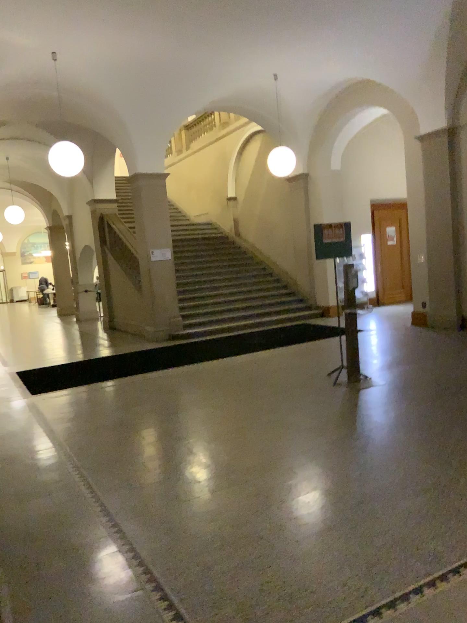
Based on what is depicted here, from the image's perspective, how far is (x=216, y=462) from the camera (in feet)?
12.6

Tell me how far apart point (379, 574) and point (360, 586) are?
0.13 metres

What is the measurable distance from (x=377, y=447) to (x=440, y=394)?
1.42m

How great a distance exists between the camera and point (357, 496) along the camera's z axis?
3133mm

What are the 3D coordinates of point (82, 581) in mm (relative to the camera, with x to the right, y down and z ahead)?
(-719, 1330, 2494)

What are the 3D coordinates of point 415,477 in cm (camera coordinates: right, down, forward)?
(118, 111, 334)

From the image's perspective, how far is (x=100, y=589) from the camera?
243 cm

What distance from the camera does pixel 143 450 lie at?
165 inches

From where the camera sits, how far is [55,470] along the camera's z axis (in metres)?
3.92

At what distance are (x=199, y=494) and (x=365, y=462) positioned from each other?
1178mm

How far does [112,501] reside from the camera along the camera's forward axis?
331 centimetres

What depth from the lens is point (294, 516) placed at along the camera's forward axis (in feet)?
9.72

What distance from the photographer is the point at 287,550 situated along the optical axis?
8.63 ft

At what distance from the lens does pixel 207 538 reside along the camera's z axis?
9.17 ft

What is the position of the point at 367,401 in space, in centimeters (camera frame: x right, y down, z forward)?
(128, 92, 495)
